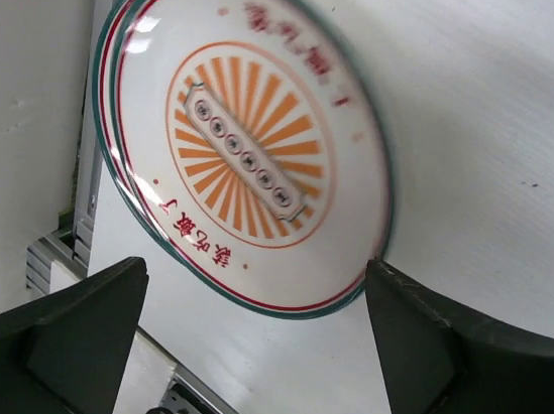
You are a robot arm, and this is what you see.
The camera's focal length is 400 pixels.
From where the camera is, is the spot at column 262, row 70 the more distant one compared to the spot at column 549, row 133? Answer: yes
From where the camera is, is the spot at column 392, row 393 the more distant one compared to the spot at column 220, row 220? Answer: no
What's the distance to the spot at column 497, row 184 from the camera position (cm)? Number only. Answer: 19.4
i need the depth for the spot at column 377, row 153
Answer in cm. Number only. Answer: 21.7
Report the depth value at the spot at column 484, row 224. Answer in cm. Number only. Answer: 20.4
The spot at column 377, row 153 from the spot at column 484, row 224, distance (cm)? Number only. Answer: 6.6
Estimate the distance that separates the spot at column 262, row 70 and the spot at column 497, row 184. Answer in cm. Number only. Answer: 13.9
